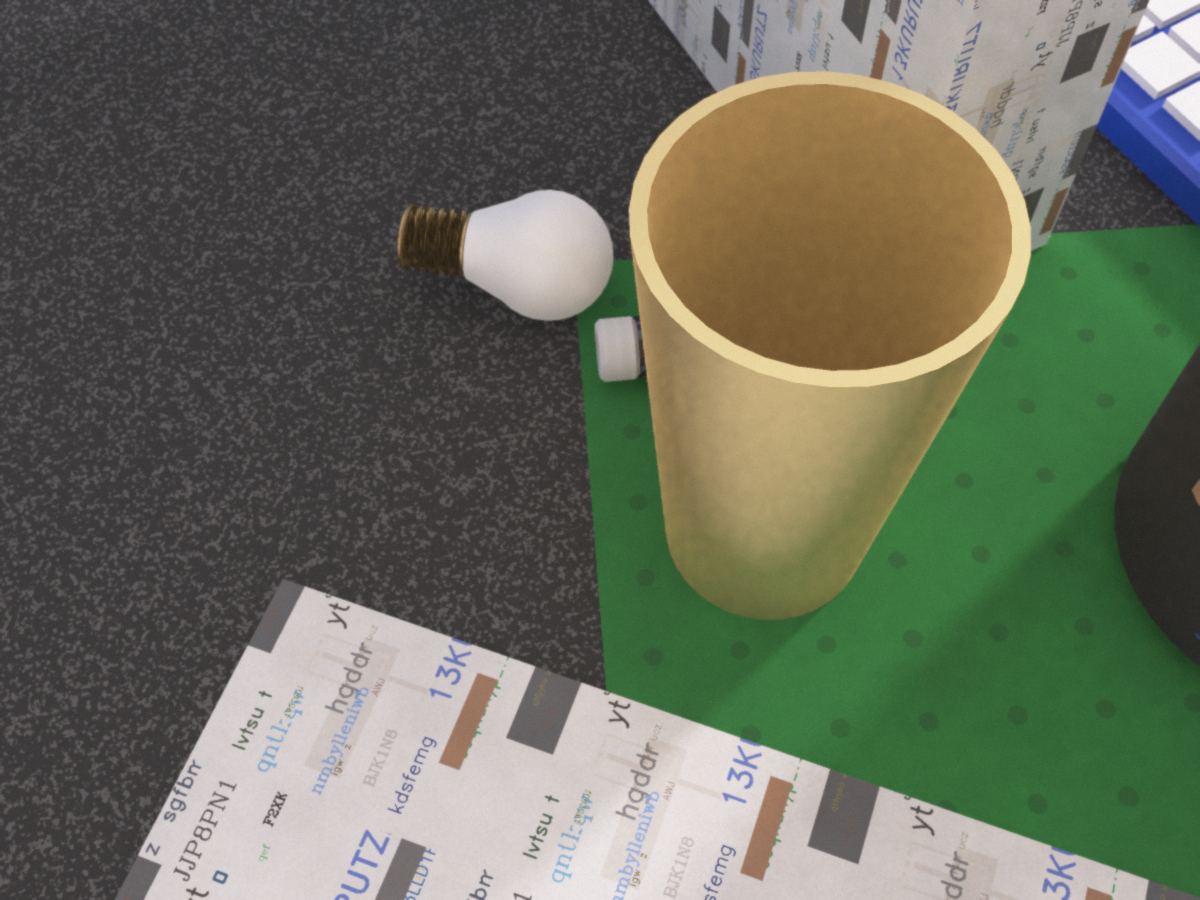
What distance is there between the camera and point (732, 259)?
286 millimetres

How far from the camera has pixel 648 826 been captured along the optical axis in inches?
11.87

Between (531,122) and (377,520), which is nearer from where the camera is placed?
(377,520)

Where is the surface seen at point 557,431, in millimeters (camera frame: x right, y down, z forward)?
(-10, -5, 350)

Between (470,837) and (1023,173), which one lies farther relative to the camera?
(1023,173)

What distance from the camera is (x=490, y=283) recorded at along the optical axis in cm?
35.1

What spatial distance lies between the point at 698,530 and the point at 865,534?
0.111ft

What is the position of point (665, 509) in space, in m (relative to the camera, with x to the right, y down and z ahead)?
(0.014, 0.013, 0.313)

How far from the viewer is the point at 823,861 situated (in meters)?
0.298

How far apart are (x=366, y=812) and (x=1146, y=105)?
0.888ft

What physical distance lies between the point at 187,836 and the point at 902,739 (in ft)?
0.505

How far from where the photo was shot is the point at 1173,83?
383 millimetres

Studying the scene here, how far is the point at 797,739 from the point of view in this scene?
31.1cm

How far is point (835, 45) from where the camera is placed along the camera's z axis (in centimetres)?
33.1

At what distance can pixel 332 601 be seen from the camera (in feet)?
1.075

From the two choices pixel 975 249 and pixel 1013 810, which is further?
pixel 1013 810

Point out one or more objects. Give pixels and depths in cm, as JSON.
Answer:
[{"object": "cup", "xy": [813, 278], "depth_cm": 29.3}]

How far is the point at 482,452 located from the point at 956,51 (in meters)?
0.142
